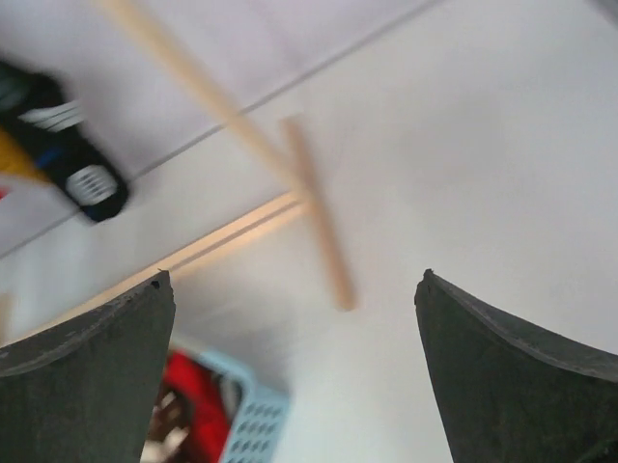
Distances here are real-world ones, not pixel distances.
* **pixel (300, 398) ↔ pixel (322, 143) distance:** 0.30 m
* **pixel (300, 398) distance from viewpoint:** 0.39 m
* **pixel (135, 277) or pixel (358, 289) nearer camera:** Pixel (358, 289)
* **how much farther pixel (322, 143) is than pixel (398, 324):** 0.14 m
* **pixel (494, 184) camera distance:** 0.39 m
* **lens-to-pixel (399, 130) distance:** 0.47 m
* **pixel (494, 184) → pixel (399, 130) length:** 0.13 m
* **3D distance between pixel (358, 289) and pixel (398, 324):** 0.05 m
